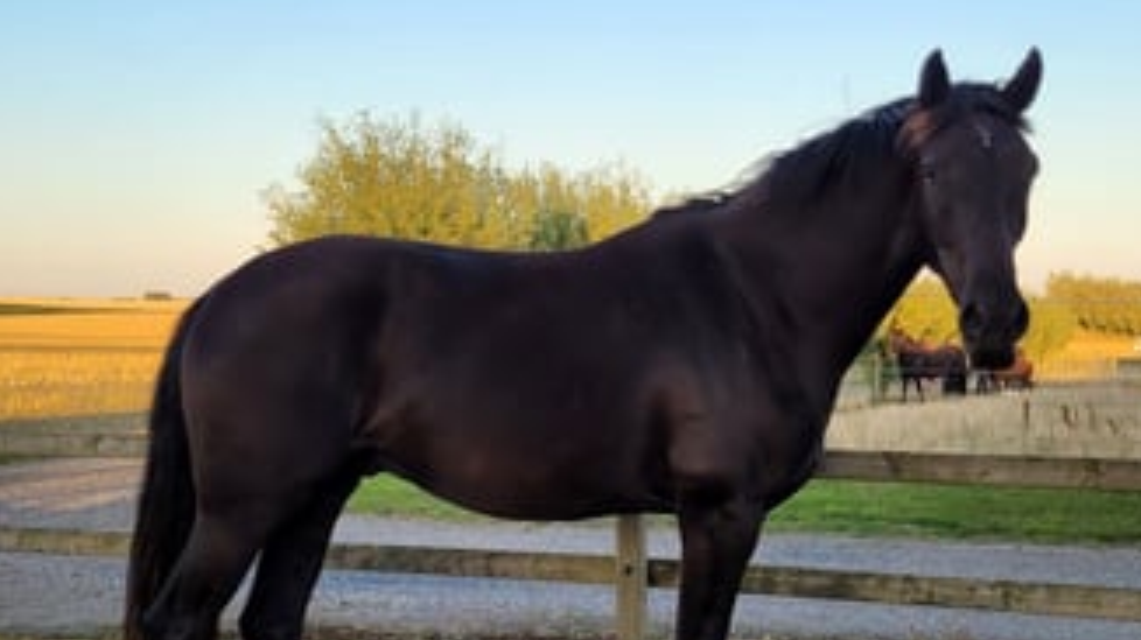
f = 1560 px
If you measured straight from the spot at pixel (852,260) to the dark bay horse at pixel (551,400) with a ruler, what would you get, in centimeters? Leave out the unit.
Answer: 82.0
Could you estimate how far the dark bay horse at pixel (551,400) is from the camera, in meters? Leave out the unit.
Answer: 3.844
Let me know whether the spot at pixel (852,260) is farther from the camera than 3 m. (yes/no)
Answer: Yes
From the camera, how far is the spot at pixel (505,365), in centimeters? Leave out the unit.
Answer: 385.7
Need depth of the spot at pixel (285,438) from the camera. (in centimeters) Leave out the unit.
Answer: 381.0
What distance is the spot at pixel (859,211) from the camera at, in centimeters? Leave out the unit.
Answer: 386.2
